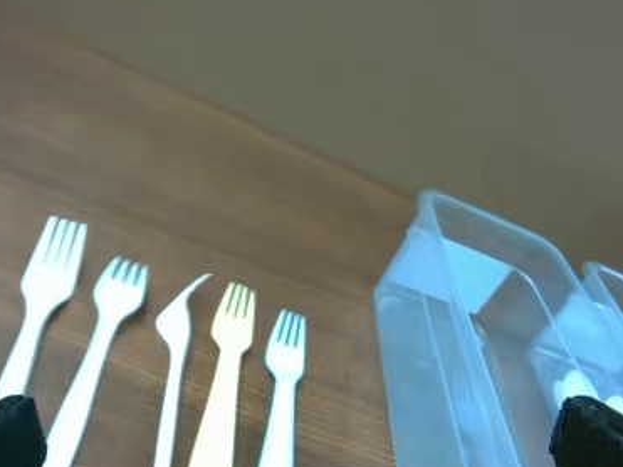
### How far ahead of the fingertips, along the gripper's axis, is the white plastic fork @ (51, 278)? Round it. Spell it out.
twenty centimetres

### How should I move, left or right, to get my gripper in line with the white plastic fork @ (51, 278)?
left

